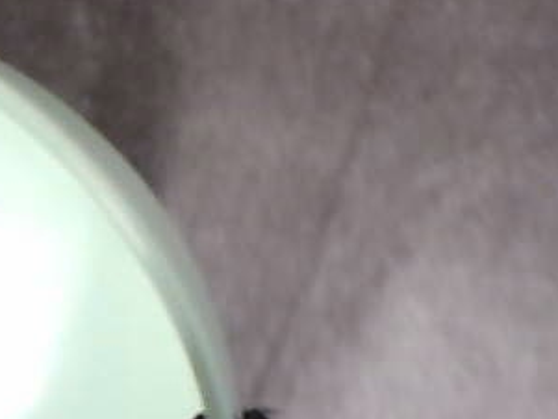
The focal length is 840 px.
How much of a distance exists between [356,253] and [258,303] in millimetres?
22

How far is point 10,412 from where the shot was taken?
0.512ft

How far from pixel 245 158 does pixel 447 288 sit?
4.7 centimetres

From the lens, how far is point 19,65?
0.162 meters

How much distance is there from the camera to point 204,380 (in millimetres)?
104

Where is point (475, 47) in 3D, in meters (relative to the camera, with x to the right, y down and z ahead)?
(0.035, -0.029, 0.155)

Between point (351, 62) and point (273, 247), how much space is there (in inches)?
1.51

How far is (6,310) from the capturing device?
15.3 cm

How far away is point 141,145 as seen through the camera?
0.163 meters

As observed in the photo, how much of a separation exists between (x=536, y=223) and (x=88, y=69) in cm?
9.0

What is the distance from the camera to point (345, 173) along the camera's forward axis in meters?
0.161

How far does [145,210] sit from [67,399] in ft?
0.200

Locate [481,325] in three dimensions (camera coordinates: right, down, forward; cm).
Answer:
(3.9, 2.3, 16.6)

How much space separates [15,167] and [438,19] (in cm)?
7.9

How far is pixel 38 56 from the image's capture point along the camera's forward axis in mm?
161

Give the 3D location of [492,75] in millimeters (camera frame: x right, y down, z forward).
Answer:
(39, -24, 156)

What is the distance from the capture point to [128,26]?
0.521 ft

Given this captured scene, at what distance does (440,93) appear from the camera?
0.158 meters
